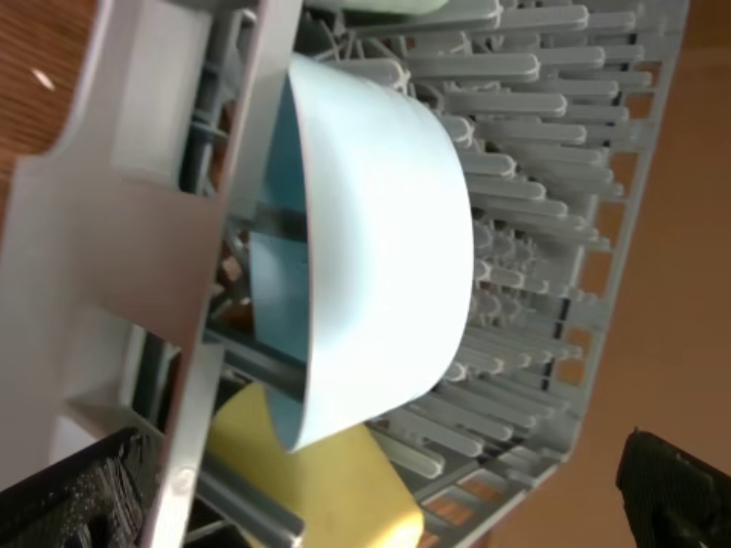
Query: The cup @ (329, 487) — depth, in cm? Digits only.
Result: 19.1
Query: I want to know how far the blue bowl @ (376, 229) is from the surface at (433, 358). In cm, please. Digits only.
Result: 4.1
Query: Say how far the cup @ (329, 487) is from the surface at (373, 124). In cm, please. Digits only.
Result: 14.0
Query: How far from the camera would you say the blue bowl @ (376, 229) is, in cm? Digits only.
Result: 11.0
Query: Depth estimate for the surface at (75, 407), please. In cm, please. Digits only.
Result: 13.8
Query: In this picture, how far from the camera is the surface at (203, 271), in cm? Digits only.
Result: 11.0
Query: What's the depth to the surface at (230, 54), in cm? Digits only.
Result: 19.3
